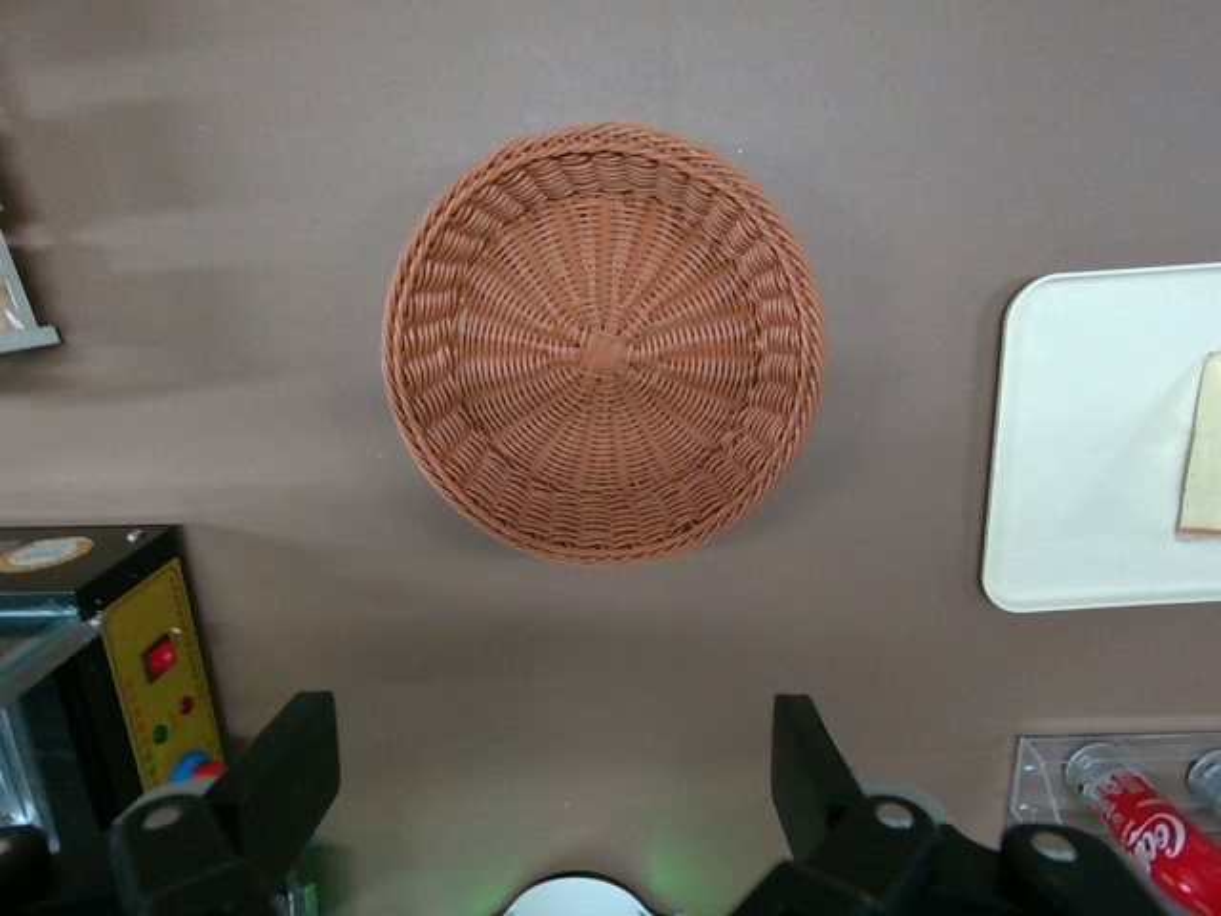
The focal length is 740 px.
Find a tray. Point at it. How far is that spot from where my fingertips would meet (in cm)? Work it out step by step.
Where the fingertips would meet: at (560, 705), depth ≈ 16.3 cm
Tray: at (1088, 437), depth ≈ 55.7 cm
Ahead = object depth − fingertip depth = 55.7 − 16.3 = 39.4 cm
Right of the fingertips ≈ 37.0 cm
Down from the fingertips ≈ -7.5 cm
Straight-line distance = √(ahead² + right² + down²) = √(39.4² + 37.0² + (-7.5)²) = 54.6 cm
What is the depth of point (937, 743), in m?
0.642
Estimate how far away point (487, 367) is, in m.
0.537
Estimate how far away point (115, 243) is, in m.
0.526
